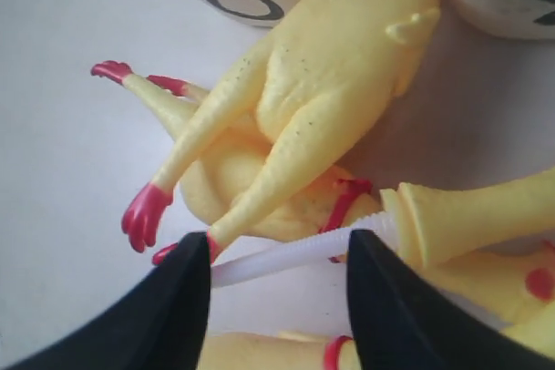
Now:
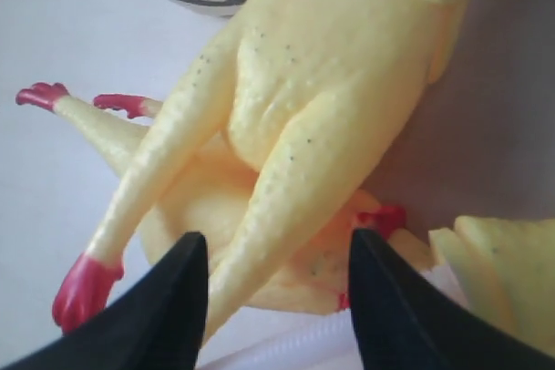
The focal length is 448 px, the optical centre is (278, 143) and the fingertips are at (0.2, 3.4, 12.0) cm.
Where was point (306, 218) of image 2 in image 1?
[303, 173]
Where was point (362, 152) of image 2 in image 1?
[343, 135]
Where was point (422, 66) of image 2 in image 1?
[390, 84]
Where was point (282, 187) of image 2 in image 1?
[289, 151]
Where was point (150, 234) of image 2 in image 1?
[191, 179]
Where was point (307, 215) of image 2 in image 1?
[304, 171]
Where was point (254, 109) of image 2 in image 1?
[276, 99]
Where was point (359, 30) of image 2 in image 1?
[350, 55]
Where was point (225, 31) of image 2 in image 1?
[261, 43]
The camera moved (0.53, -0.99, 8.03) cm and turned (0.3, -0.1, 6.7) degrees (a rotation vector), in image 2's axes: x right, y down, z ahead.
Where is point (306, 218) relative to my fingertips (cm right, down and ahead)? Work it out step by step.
Same point in image 1: (303, 173)
Lens distortion: small
Without the rotation = (303, 173) rotated by (-0.3, 0.1, -6.7) degrees = (307, 172)
Parallax in y = 172 − 218 = -46 px
Pixels from centre = 172 − 143 = 29 px
Depth = (focal length × move down − pixels from centre × move ahead) ÷ parallax = (448 × (-0.99) − 29 × 8.03) ÷ (-46) = (-443.52 − 232.87) ÷ (-46) = -676.39 ÷ (-46) = 14.7 cm
Right of the camera = (x − centre x) × depth ÷ focal length = (306 − 278) × 14.7 ÷ 448 = 0.9 cm
Down from the camera = (y − centre y) × depth ÷ focal length = (218 − 143) × 14.7 ÷ 448 = 2.5 cm
Offset = (right, down, depth) − fingertips = (0.9, 2.5, 14.7) − (0.2, 3.4, 12.0) = (0.7, -0.9, 2.7) cm
Between the fingers? no
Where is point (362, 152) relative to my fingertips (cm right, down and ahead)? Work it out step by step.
Same point in image 1: (343, 135)
Lens distortion: small
Without the rotation = (343, 135) rotated by (-0.3, 0.1, -6.7) degrees = (343, 130)
Parallax in y = 130 − 152 = -22 px
Pixels from centre = 130 − 143 = -13 px
Depth = (focal length × move down − pixels from centre × move ahead) ÷ parallax = (448 × (-0.99) − (-13) × 8.03) ÷ (-22) = (-443.52 − (-104.39)) ÷ (-22) = -339.13 ÷ (-22) = 15.4 cm
Right of the camera = (x − centre x) × depth ÷ focal length = (362 − 278) × 15.4 ÷ 448 = 2.9 cm
Down from the camera = (y − centre y) × depth ÷ focal length = (152 − 143) × 15.4 ÷ 448 = 0.3 cm
Offset = (right, down, depth) − fingertips = (2.9, 0.3, 15.4) − (0.2, 3.4, 12.0) = (2.7, -3.1, 3.4) cm
Between the fingers? no
